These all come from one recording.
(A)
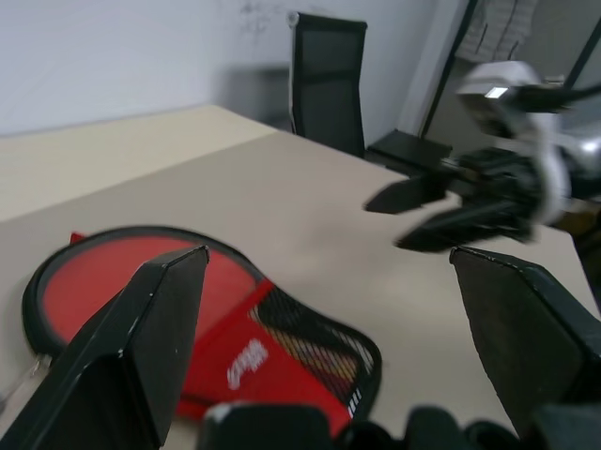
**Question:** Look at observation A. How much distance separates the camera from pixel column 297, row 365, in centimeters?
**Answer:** 25.8

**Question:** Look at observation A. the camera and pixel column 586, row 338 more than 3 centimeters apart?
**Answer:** Yes.

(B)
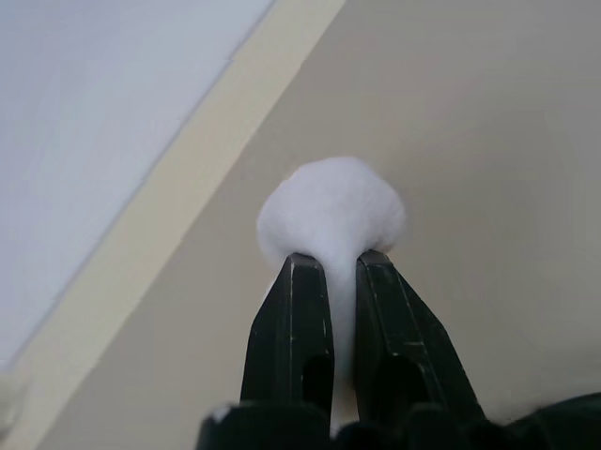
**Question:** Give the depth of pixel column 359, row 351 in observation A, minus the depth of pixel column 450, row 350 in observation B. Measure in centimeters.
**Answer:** 22.0

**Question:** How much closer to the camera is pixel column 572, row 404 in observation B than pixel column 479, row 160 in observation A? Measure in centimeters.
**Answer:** 11.0

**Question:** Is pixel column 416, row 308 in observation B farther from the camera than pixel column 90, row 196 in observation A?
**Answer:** No.

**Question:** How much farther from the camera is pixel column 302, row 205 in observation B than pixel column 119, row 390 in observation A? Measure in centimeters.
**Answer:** 3.0

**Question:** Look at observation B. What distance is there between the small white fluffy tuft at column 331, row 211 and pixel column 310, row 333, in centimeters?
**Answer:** 3.3

